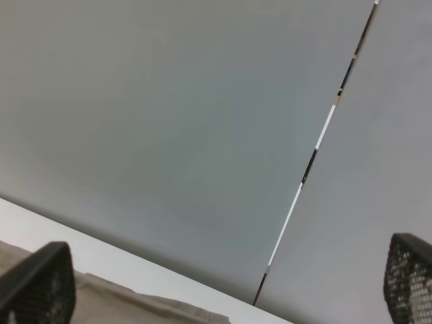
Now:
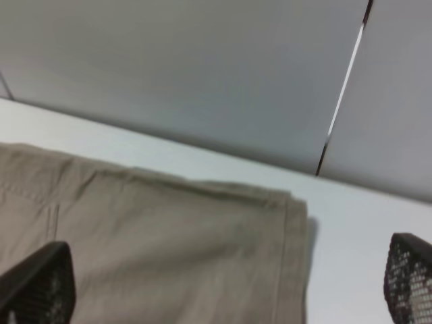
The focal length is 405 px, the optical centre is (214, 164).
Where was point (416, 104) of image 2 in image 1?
[339, 255]
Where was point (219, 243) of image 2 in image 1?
out of view
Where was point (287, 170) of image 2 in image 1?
[229, 295]
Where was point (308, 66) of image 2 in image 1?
[255, 209]
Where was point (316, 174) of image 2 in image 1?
[254, 303]
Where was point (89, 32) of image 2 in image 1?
[74, 149]
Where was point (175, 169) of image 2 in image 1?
[125, 281]
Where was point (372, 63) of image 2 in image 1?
[305, 216]
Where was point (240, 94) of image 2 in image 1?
[196, 222]
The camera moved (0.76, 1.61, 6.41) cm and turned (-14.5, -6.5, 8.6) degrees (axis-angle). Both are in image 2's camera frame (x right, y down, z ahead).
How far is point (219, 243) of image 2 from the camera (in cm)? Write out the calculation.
Same point in image 1: out of view, so can't triangulate
Estimated depth ≈ 38.6 cm
